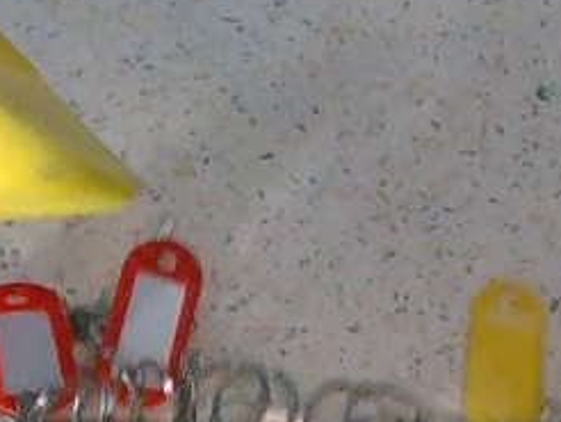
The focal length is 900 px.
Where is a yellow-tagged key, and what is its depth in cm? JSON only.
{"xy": [505, 325], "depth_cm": 26.3}
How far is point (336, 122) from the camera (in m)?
0.28
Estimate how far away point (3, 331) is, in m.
0.23
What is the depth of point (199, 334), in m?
0.25
